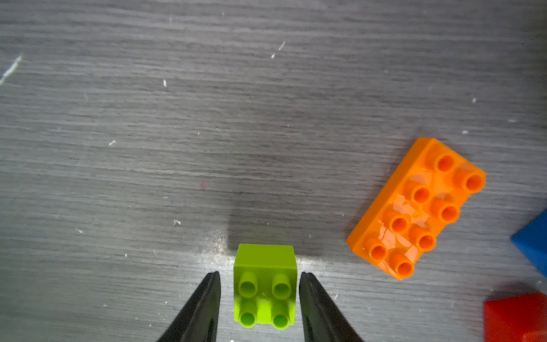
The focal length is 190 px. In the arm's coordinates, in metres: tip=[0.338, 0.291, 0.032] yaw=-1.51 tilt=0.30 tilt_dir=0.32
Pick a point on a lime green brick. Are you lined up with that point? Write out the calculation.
Lime green brick: at (265, 266)
Spot straight below the gripper: (267, 281)
Error right in the image ~ 0.000 m
Error up in the image ~ 0.010 m
Image right, in the arm's axes = (cos(yaw), sin(yaw)) = (cos(-1.51), sin(-1.51)) = (0.061, -0.998)
Image up, in the arm's axes = (-sin(yaw), cos(yaw)) = (0.998, 0.061)
Move = error right * image right + error up * image up = 0.000 * (0.061, -0.998) + 0.010 * (0.998, 0.061) = (0.010, 0.001) m
Target = tip + move = (0.338, 0.291) + (0.010, 0.001) = (0.348, 0.292) m
Length of the move = sqrt(0.010**2 + 0.001**2) = 0.010 m
Lined up (within 0.02 m)? 0.010 < 0.02, so yes
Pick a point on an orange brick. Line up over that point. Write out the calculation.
Orange brick: at (434, 181)
Spot straight below the gripper: (267, 281)
Error right in the image ~ 0.078 m
Error up in the image ~ 0.047 m
Image right, in the arm's axes = (cos(yaw), sin(yaw)) = (cos(-1.51), sin(-1.51)) = (0.061, -0.998)
Image up, in the arm's axes = (-sin(yaw), cos(yaw)) = (0.998, 0.061)
Move = error right * image right + error up * image up = 0.078 * (0.061, -0.998) + 0.047 * (0.998, 0.061) = (0.052, -0.075) m
Target = tip + move = (0.338, 0.291) + (0.052, -0.075) = (0.390, 0.216) m
Length of the move = sqrt(0.052**2 + (-0.075)**2) = 0.091 m
Lined up to begin with (within 0.02 m)? 0.091 >= 0.02, so no
